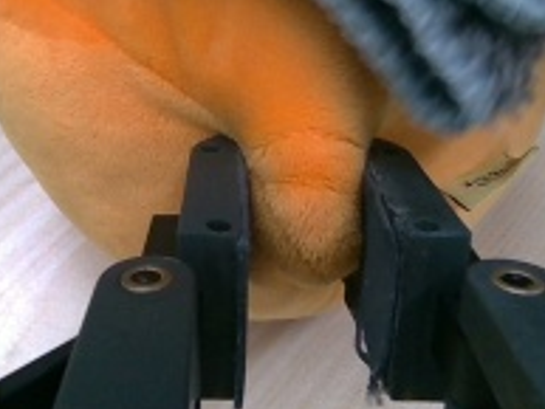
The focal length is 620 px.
* **the point at <153, 128> camera depth:** 0.098 meters
* **the point at <391, 196> depth from viewpoint:** 0.083 meters
* **camera-to-point at <117, 35> distance:** 0.092 meters
* **the point at <269, 148> or the point at <165, 351> in front:** The point at <165, 351>
